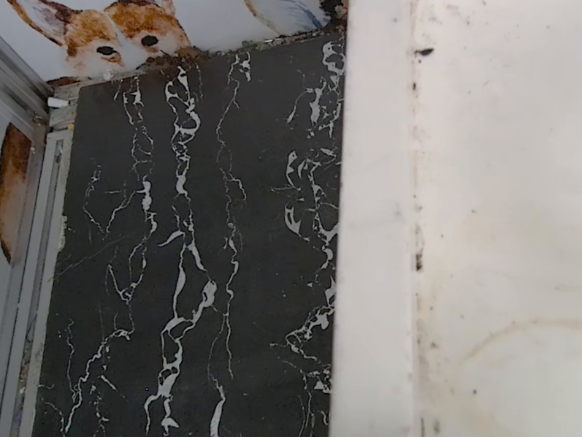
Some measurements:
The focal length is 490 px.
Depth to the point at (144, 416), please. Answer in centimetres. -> Roughly 39.0 centimetres from the viewpoint.
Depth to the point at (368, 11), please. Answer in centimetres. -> Roughly 12.0 centimetres from the viewpoint.
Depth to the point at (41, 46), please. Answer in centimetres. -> Roughly 55.0 centimetres from the viewpoint.
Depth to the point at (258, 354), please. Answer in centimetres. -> Roughly 38.6 centimetres from the viewpoint.
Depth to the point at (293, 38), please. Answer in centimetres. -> Roughly 52.7 centimetres from the viewpoint.
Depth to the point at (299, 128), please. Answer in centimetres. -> Roughly 46.6 centimetres from the viewpoint.
